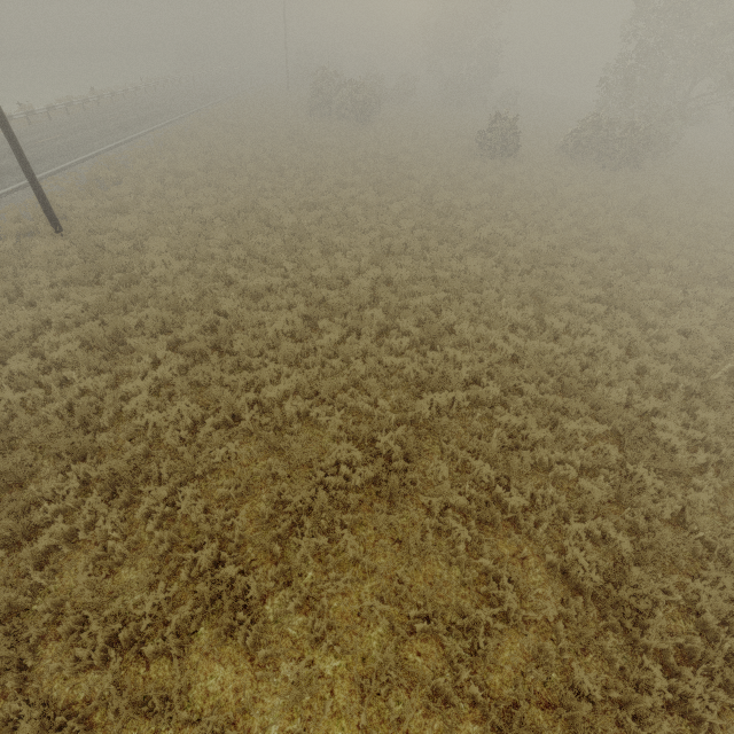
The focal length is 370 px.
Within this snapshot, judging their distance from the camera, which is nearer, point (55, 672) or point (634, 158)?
point (55, 672)

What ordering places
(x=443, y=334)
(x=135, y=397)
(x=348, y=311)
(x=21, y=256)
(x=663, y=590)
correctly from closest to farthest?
(x=663, y=590)
(x=135, y=397)
(x=443, y=334)
(x=348, y=311)
(x=21, y=256)

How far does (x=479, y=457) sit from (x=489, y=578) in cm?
207

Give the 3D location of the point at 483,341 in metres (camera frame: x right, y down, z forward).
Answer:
(3.36, -0.74, 10.59)

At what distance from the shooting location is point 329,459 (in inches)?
283

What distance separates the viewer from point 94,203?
15.4 metres

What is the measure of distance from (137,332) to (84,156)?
58.9 ft

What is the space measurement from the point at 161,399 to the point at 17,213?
12417 mm

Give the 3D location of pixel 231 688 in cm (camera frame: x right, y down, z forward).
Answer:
(-179, 424, 483)

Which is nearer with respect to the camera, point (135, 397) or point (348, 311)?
point (135, 397)

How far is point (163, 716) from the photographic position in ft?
14.8

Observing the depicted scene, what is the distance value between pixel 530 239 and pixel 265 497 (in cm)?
1439

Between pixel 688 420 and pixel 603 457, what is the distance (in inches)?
99.9

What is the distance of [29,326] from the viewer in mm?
9258

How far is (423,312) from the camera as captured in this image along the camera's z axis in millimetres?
11055

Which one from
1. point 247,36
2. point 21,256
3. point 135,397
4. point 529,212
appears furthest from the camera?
point 247,36

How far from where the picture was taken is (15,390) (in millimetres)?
8102

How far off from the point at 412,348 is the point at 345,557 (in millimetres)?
5692

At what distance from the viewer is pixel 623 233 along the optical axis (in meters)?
16.3

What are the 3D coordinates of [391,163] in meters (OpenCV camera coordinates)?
(1.50, -12.42, 22.39)

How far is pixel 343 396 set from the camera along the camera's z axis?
827 cm

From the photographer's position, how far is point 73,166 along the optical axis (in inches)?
758
